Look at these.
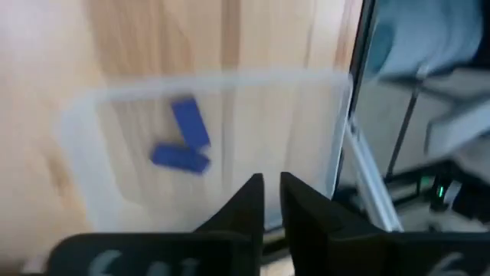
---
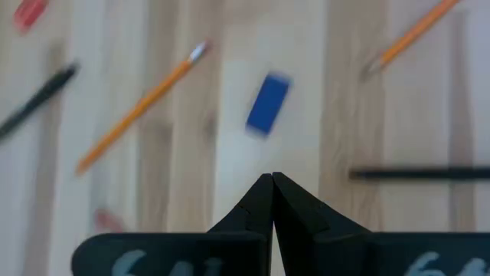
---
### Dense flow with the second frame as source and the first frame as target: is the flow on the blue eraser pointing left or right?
left

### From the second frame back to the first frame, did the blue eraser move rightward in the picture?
no

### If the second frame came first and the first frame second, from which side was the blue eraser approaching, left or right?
right

